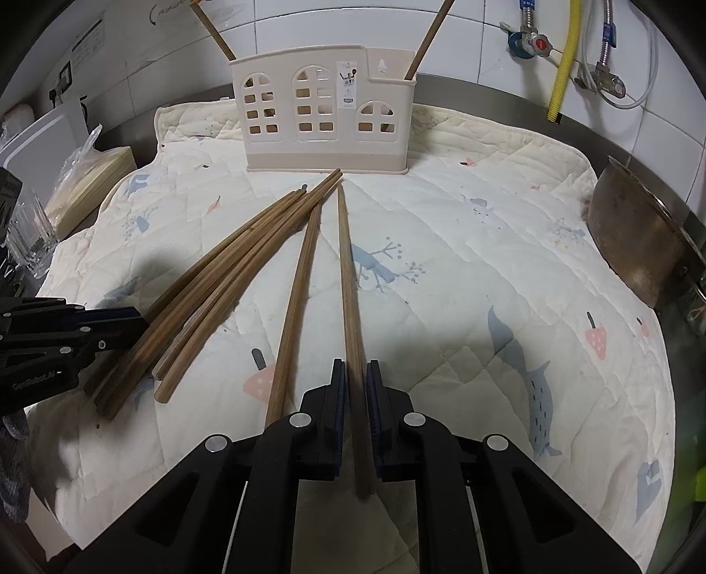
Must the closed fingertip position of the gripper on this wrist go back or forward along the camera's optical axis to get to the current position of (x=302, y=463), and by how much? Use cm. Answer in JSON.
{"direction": "back", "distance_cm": 6.4}

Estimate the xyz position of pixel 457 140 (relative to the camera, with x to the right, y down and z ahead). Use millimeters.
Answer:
(143, -216, 302)

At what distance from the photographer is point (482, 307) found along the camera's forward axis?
0.501 ft

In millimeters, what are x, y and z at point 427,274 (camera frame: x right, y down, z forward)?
(49, -17, 172)

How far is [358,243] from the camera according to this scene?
0.192 meters

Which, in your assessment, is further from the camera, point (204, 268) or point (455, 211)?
point (455, 211)

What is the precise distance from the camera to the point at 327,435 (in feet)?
0.248

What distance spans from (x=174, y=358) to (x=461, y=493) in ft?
0.489

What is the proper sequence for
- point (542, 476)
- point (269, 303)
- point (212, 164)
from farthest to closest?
point (212, 164) > point (269, 303) > point (542, 476)

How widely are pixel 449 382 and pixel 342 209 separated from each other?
0.159m

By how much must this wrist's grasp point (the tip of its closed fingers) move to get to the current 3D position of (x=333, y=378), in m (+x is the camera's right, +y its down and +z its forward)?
(-0.009, -0.005, -0.023)

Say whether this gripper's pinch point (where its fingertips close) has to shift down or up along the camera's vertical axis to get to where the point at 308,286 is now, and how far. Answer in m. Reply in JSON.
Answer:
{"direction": "up", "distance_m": 0.045}

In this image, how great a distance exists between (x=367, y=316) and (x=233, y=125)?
382 mm

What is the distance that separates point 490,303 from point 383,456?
0.124 m

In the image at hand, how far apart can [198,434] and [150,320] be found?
8.7 centimetres

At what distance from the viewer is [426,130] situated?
1.003 feet

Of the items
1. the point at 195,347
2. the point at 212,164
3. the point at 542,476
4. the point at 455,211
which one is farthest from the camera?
the point at 212,164

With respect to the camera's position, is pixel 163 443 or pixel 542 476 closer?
pixel 542 476

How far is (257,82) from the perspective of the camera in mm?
197

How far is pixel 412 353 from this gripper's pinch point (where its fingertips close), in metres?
0.031

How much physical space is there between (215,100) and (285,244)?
350 millimetres

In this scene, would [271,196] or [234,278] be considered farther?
[271,196]

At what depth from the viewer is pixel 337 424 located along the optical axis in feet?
0.264

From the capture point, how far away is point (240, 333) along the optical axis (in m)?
0.143

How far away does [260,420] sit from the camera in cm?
11.1

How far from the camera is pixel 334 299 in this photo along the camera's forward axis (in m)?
0.159

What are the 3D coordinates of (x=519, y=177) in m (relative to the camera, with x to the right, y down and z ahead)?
(0.225, -0.166, 0.288)
